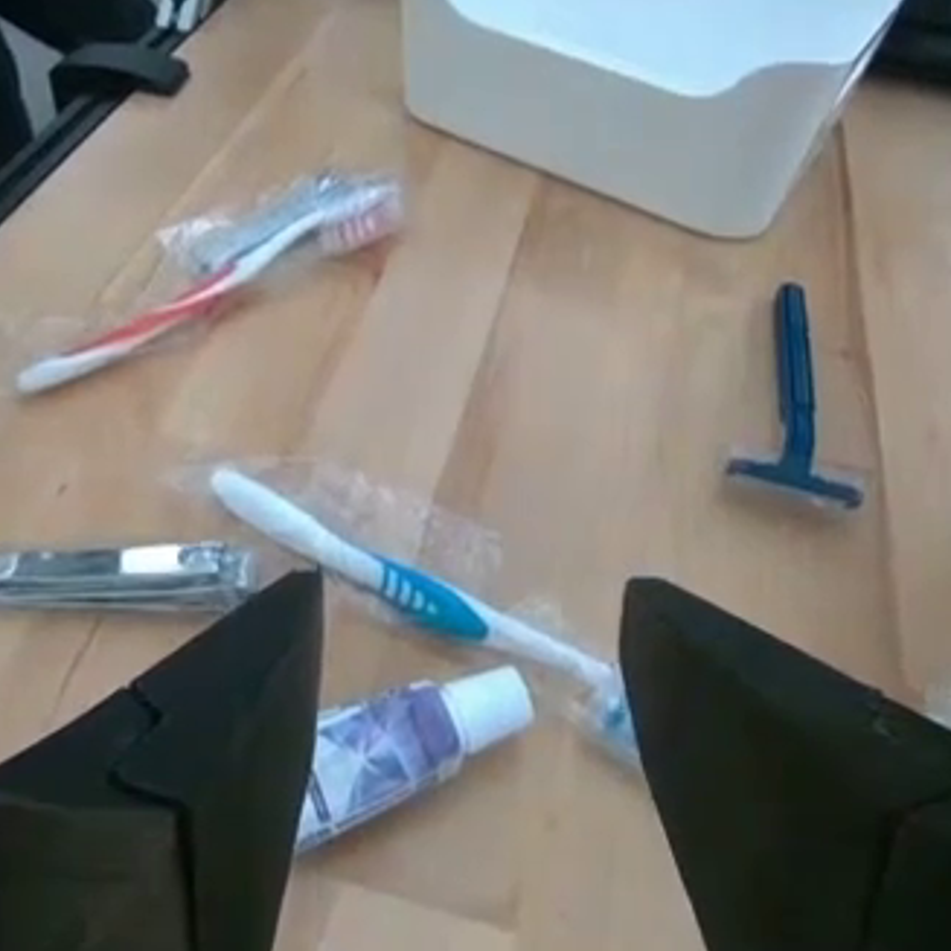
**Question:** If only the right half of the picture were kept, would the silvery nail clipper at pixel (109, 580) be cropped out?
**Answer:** yes

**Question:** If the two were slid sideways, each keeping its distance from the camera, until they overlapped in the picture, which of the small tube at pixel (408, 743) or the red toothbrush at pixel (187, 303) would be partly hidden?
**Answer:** the red toothbrush

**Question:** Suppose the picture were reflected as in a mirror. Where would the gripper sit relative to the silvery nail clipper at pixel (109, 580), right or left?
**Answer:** left

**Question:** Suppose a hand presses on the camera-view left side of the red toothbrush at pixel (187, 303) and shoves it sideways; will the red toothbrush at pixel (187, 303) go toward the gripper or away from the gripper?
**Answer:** toward the gripper

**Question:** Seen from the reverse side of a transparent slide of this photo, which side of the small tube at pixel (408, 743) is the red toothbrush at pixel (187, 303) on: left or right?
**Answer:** right

